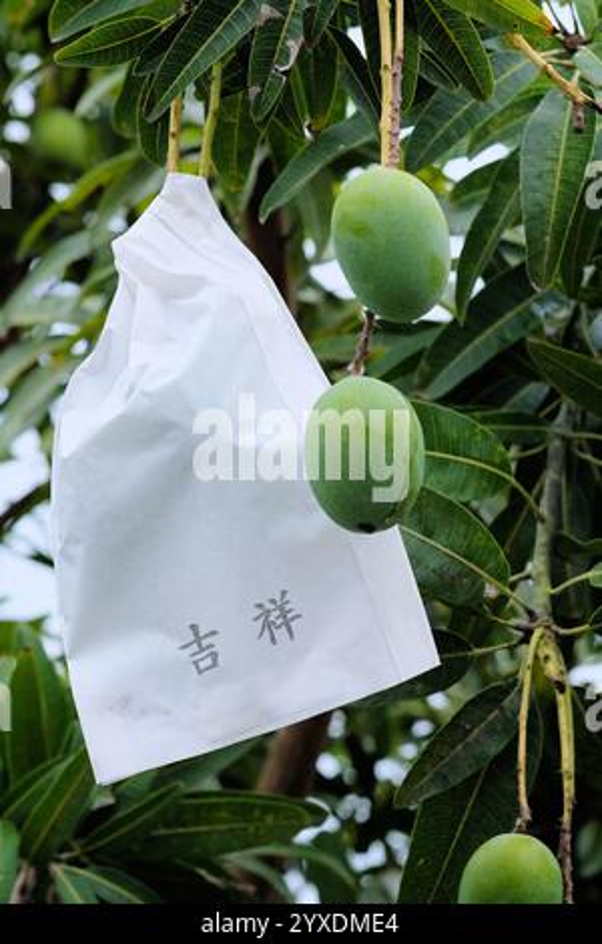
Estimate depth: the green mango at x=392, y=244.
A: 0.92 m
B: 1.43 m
B
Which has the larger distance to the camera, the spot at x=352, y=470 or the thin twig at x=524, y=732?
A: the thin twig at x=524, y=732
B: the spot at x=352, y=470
A
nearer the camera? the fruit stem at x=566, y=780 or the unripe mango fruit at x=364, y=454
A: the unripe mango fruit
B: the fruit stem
A
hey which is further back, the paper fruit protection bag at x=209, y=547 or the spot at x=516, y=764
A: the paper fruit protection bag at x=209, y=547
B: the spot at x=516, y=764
B
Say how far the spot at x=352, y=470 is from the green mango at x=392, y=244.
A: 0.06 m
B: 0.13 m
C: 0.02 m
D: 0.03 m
B
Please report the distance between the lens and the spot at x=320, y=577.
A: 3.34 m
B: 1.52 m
B
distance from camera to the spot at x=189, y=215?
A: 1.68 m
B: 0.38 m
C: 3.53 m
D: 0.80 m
A
